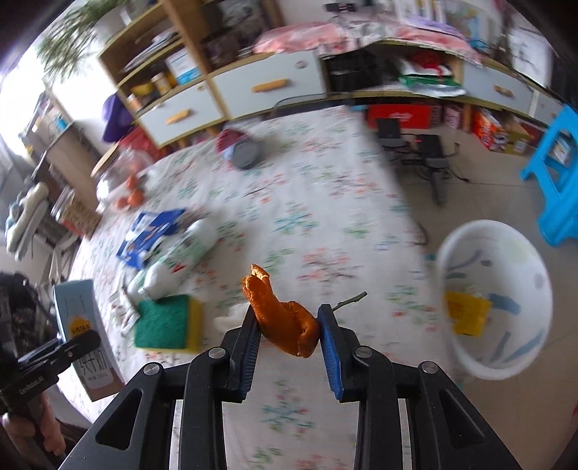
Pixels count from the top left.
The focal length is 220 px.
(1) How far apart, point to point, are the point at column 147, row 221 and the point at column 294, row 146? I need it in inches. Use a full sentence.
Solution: The actual distance between the point at column 147, row 221 and the point at column 294, row 146 is close to 10.3in.
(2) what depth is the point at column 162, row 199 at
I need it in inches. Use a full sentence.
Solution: The point at column 162, row 199 has a depth from the camera of 13.8in.
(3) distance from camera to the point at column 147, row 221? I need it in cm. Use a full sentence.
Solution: The point at column 147, row 221 is at a depth of 29.7cm.
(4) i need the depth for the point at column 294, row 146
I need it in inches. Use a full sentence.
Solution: The z-distance from the camera to the point at column 294, row 146 is 12.6in.
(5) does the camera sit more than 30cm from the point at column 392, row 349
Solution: Nope.
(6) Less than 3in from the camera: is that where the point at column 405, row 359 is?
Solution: Nope.
